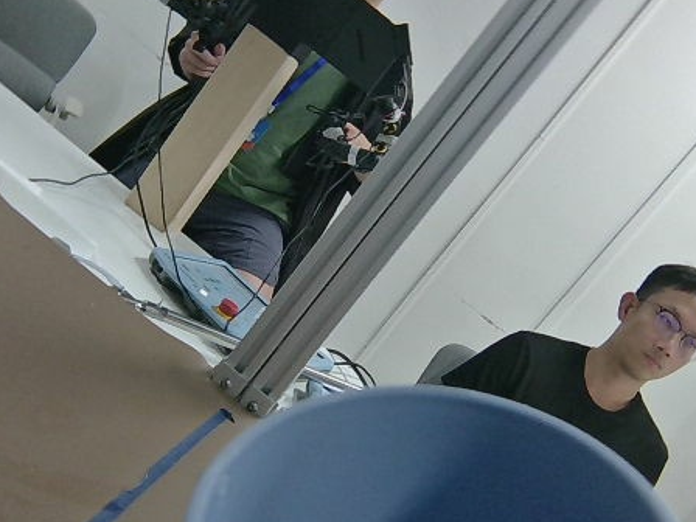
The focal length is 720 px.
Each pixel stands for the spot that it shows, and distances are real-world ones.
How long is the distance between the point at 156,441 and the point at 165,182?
33.21 inches

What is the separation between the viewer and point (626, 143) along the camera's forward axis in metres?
2.441

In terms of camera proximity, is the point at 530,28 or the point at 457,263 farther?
the point at 457,263

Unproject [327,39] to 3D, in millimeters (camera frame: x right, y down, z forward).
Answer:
(-36, -382, 1257)

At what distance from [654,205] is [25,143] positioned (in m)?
1.992

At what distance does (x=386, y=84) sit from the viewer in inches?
50.16

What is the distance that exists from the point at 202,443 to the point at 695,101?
233.1cm

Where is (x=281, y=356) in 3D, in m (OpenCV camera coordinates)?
(-0.059, 0.086, 0.642)

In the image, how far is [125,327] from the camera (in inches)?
25.46

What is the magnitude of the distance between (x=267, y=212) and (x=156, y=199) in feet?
1.177

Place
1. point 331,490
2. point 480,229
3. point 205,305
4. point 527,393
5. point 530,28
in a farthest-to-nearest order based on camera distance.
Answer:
point 480,229 > point 527,393 > point 205,305 > point 530,28 > point 331,490

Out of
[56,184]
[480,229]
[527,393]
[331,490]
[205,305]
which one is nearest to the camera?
[331,490]

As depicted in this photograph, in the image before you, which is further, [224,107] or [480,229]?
[480,229]

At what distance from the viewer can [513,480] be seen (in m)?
0.154

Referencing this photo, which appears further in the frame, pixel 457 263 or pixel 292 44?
pixel 457 263

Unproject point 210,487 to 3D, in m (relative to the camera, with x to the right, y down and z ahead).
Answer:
(-0.024, 0.040, 0.126)

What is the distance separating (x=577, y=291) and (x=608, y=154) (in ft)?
1.557

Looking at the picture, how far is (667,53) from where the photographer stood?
2.404 m

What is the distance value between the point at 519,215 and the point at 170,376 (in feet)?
6.709

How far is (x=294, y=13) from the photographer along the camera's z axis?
1.261 m

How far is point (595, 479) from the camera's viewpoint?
0.142m

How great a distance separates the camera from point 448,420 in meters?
0.158

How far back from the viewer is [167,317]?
930 mm
